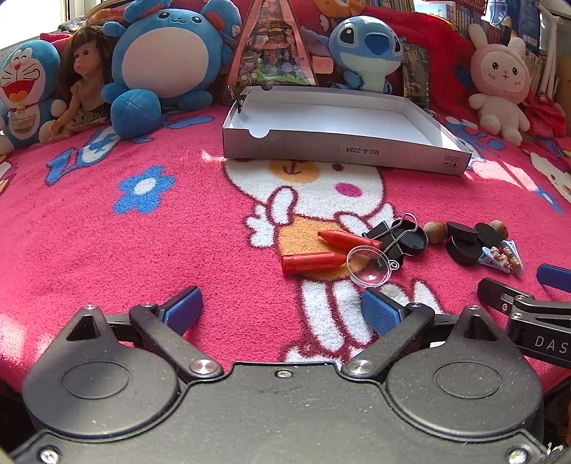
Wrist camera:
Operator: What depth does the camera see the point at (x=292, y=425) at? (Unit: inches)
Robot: About 1.6 in
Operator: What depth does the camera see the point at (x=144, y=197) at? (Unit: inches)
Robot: About 8.9 in
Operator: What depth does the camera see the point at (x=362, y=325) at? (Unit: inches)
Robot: About 5.7 in
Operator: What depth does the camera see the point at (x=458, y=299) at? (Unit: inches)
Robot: About 6.1 in
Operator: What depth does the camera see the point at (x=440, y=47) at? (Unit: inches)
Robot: About 17.4 in
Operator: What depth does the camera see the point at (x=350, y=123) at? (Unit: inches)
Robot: About 14.7 in
